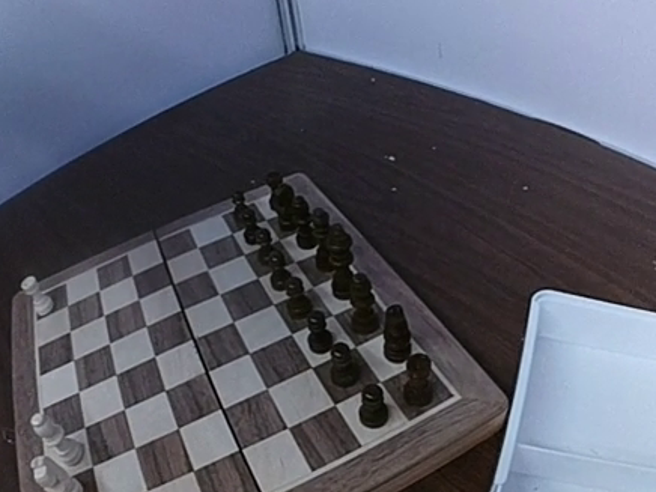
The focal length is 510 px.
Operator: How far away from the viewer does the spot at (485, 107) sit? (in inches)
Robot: About 22.9 in from the camera.
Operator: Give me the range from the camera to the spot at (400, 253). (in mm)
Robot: It's roughly 403 mm from the lens.
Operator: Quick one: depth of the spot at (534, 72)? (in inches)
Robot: Somewhere near 21.5 in.
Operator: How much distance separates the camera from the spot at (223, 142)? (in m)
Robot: Maybe 0.592 m.
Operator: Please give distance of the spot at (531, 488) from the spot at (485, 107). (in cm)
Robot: I get 46.1 cm.
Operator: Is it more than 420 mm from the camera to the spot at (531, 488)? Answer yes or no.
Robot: No
